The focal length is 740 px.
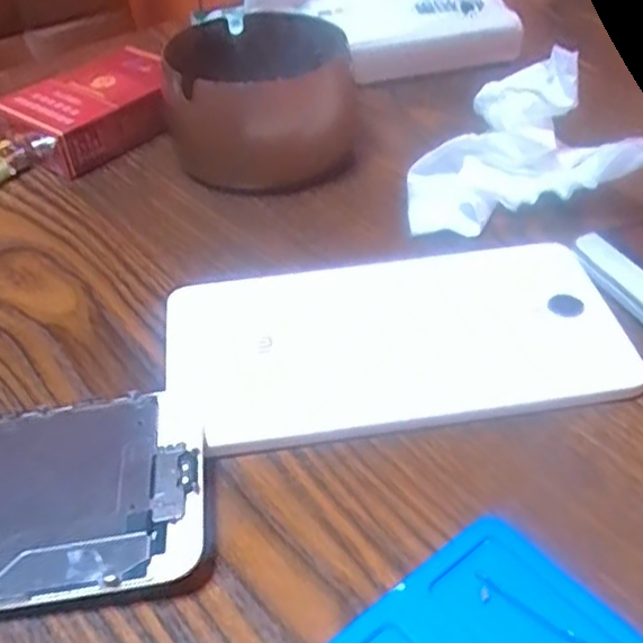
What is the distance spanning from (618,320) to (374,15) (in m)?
0.248

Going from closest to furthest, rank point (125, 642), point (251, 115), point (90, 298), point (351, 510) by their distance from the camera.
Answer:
point (125, 642) < point (351, 510) < point (90, 298) < point (251, 115)

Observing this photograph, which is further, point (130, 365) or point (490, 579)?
point (130, 365)

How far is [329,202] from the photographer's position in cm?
32.7

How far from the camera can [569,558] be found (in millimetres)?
192

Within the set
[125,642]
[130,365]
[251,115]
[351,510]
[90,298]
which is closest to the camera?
[125,642]

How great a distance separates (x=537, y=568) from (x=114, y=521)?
0.365ft

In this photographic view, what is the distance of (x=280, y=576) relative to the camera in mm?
194

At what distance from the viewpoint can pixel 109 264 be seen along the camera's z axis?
0.978ft

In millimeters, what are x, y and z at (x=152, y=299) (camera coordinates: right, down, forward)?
(-64, -8, 279)

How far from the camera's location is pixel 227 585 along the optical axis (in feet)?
0.631

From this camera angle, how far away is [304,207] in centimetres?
32.5

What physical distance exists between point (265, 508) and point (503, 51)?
1.017ft

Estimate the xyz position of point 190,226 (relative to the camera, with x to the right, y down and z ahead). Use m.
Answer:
(-0.056, -0.040, 0.316)

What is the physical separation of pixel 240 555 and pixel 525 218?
185 mm

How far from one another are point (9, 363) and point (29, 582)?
9.7 cm

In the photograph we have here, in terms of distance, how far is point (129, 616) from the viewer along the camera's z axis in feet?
0.612

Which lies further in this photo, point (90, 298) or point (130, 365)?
point (90, 298)

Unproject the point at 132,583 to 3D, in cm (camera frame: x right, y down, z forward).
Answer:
(-4.7, 6.6, 18.4)

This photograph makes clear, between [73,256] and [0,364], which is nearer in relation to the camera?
[0,364]

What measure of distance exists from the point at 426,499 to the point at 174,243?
0.159 metres

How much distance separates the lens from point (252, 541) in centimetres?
20.1

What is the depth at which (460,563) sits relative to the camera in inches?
7.47
